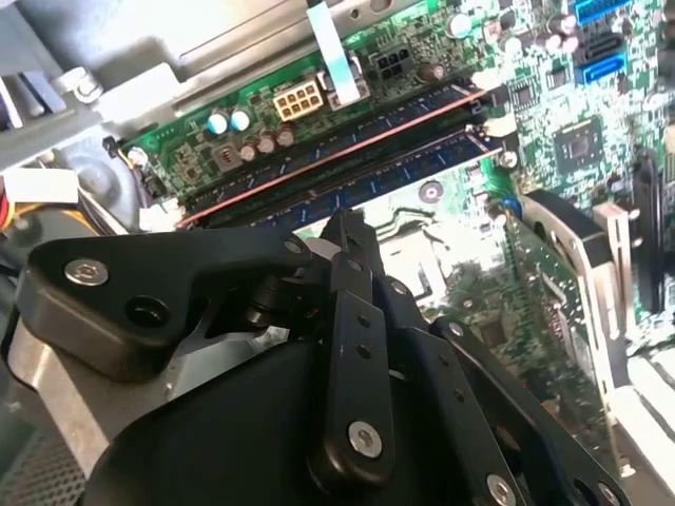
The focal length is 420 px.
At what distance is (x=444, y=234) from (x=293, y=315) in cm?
13.0

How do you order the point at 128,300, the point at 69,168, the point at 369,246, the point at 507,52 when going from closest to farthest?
the point at 128,300
the point at 369,246
the point at 507,52
the point at 69,168

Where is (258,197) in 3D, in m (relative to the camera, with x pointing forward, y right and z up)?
(0.197, -0.037, 0.026)

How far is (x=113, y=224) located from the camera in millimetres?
212

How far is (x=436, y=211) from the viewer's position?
212 millimetres

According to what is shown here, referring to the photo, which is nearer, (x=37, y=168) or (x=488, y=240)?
(x=37, y=168)

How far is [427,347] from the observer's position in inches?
3.63

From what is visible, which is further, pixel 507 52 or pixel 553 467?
pixel 507 52

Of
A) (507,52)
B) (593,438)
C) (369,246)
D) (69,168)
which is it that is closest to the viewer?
(369,246)

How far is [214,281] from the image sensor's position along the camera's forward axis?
0.298 feet

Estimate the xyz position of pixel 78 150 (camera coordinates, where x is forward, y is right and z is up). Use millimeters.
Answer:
(199, -124, 49)

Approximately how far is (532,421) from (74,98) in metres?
0.20

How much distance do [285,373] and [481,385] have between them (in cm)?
5.3

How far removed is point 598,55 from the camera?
0.17 m

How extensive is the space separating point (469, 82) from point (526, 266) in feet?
0.31

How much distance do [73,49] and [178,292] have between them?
16.8cm

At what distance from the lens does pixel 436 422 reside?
7.5 cm

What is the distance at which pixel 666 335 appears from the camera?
263mm

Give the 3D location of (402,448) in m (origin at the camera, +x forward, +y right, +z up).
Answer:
(0.072, 0.011, -0.034)

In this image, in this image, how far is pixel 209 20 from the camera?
0.18 meters

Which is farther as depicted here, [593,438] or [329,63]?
[593,438]

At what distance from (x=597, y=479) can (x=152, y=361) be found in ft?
0.28

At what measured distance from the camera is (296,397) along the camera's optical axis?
0.238ft
